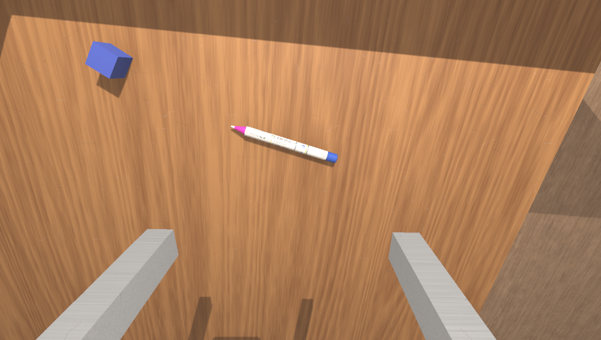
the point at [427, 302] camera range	91 millimetres
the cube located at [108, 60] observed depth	271 millimetres
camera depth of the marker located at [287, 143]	321 millimetres
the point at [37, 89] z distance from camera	307 millimetres
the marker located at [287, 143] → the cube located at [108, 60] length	211 millimetres
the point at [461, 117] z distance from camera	322 millimetres
